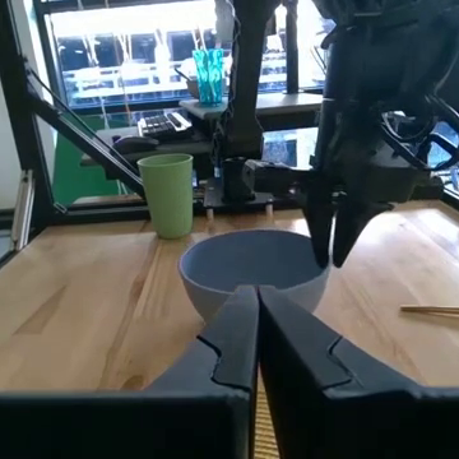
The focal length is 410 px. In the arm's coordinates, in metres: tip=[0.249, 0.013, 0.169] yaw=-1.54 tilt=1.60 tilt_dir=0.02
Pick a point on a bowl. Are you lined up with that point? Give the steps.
Bowl: at (255, 256)
Going straight down, the gripper lands: below the picture
Offset right in the picture ≈ 0.016 m
Offset up in the picture ≈ 0.326 m
Picture right, in the arm's axes = (cos(yaw), sin(yaw)) = (cos(-1.54), sin(-1.54)) = (0.031, -1.000)
Picture up, in the arm's axes = (-sin(yaw), cos(yaw)) = (1.000, 0.031)
Move = offset right × picture right + offset up × picture up = 0.016 × (0.031, -1.000) + 0.326 × (1.000, 0.031) = (0.326, -0.006) m
New position = tip + move = (0.249, 0.013) + (0.326, -0.006) = (0.575, 0.007) m
Length of the move = √(0.326² + (-0.006)²) = 0.326 m
Lined up (within 0.02 m)? 0.326 ≥ 0.02, so no
